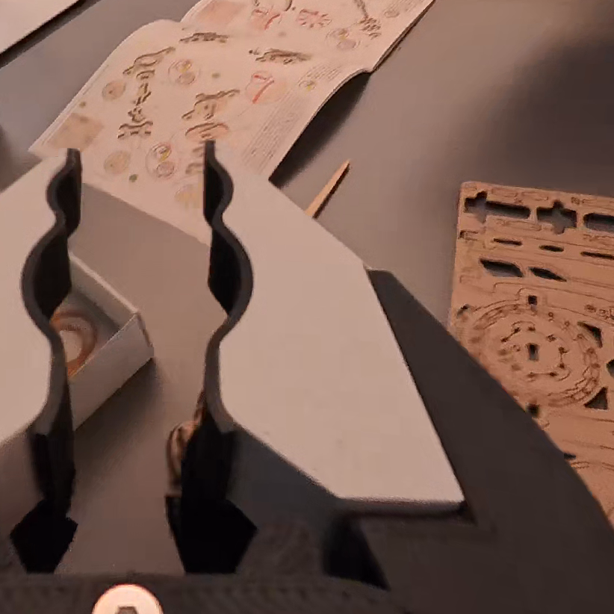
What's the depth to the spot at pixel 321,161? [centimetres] 30.8 cm.
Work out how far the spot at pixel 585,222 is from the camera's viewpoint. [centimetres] 28.6 cm.
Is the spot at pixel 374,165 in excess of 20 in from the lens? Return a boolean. False
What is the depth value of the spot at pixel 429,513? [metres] 0.072 m.
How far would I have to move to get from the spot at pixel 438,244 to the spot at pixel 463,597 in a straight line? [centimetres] 22.3 cm.
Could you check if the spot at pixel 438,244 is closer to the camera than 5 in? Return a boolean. False
